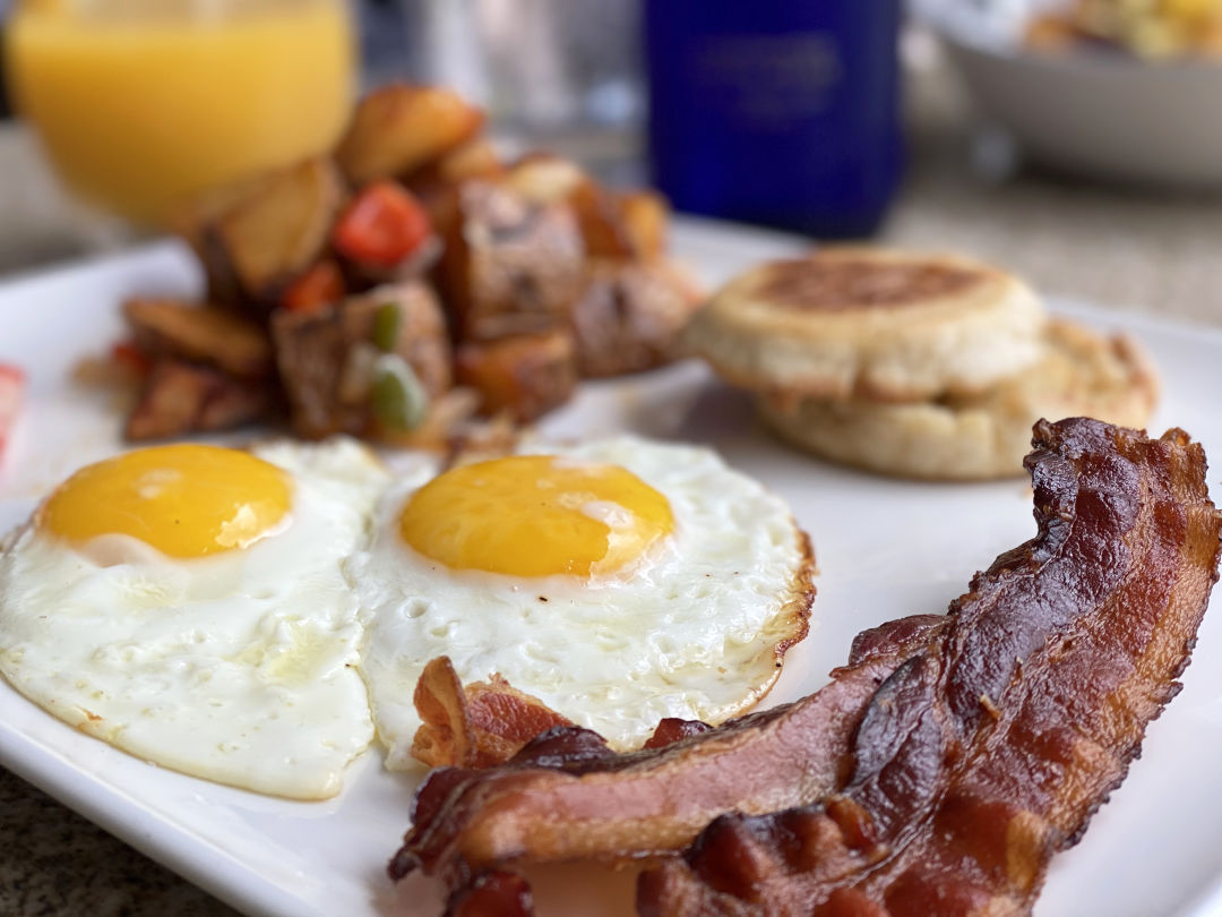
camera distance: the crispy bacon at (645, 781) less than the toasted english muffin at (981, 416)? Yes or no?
Yes
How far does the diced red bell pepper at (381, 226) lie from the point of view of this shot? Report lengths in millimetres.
522 millimetres
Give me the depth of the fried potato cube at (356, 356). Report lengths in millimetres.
505 millimetres
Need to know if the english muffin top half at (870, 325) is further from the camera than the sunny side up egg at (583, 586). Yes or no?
Yes
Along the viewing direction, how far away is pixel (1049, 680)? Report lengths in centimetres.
35.8 centimetres
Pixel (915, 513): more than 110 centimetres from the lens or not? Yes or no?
No
